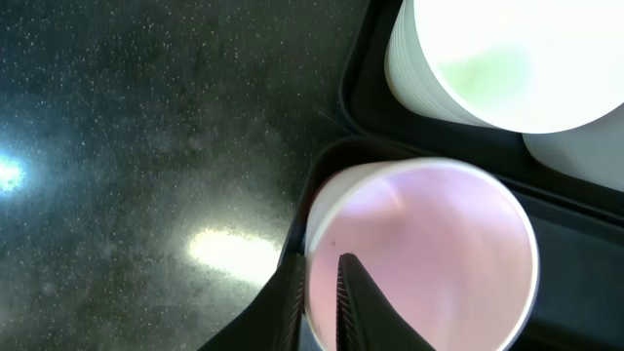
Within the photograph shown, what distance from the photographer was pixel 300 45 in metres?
0.177

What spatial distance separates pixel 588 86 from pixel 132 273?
0.227m

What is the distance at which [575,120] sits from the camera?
9.1cm

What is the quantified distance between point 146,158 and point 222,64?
0.226ft

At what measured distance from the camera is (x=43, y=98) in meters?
0.179

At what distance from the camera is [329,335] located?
9.4 centimetres

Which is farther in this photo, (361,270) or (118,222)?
(118,222)

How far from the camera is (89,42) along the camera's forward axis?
17.6cm

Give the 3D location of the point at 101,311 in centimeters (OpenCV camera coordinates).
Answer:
(-12.2, 8.1, 18.8)

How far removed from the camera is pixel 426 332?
0.394ft

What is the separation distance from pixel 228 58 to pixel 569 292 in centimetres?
24.0

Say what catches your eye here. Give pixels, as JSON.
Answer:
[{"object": "pink cup", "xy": [419, 254]}, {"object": "white cup", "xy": [488, 58]}]

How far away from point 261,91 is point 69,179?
12.3 centimetres

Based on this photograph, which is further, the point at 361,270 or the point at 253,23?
the point at 253,23

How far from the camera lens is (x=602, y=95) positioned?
3.66 inches

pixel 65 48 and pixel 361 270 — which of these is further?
pixel 65 48

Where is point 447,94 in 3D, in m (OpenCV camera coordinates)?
(0.042, -0.024, 0.093)

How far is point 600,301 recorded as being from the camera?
184mm
